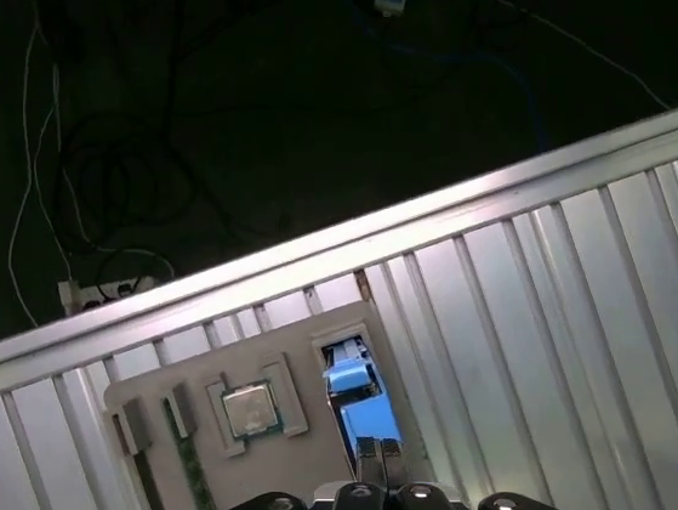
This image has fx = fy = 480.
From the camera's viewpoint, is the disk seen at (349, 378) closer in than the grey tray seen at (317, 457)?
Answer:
Yes
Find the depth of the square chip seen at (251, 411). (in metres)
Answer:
~0.336 m
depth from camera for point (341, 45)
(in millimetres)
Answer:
~1210 mm
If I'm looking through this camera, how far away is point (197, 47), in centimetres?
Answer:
~121.1 cm
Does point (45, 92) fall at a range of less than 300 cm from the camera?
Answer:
Yes
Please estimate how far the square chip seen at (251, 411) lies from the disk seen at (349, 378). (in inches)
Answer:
~6.5 in
